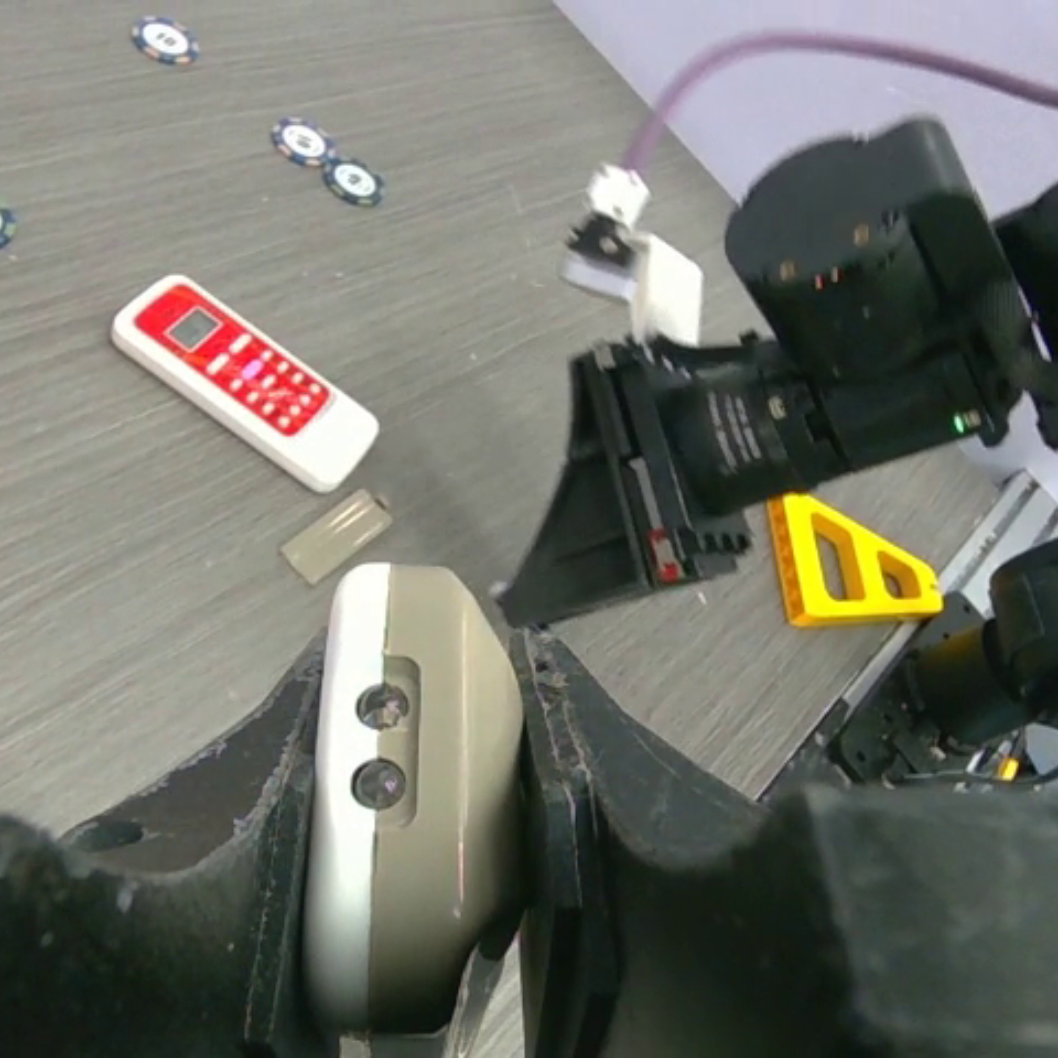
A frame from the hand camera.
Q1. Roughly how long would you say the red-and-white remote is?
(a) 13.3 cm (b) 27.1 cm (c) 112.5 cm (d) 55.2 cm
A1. a

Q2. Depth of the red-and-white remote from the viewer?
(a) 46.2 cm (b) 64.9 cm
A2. a

